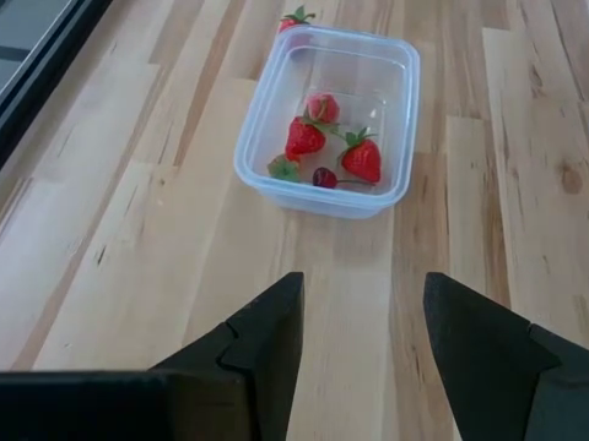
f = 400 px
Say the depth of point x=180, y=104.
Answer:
~364 mm.
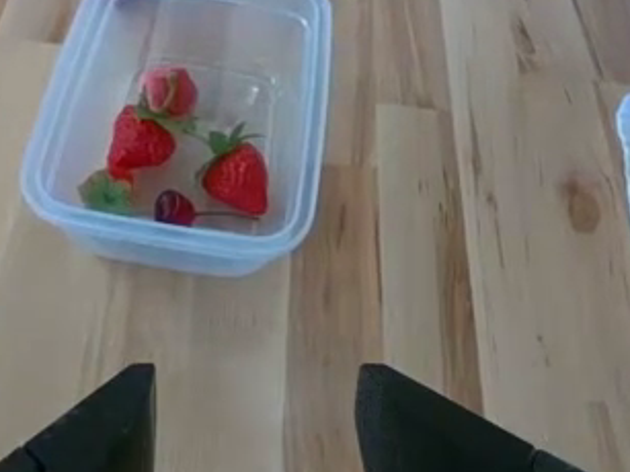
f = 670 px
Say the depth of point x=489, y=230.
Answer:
~351 mm.
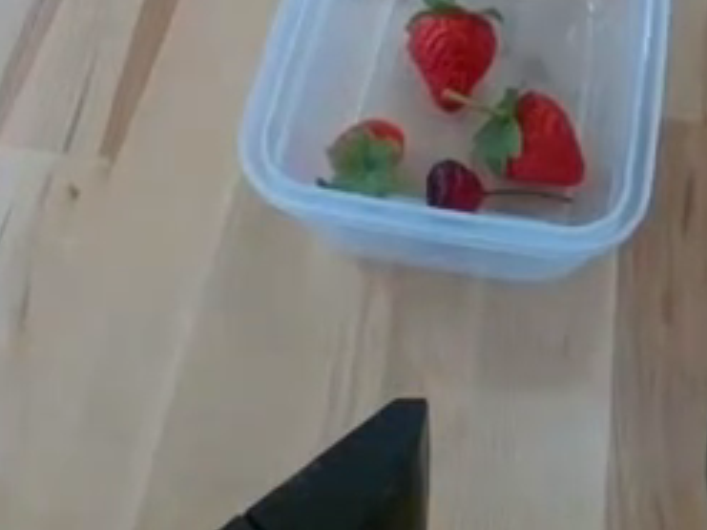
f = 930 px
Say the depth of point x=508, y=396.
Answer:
~283 mm.
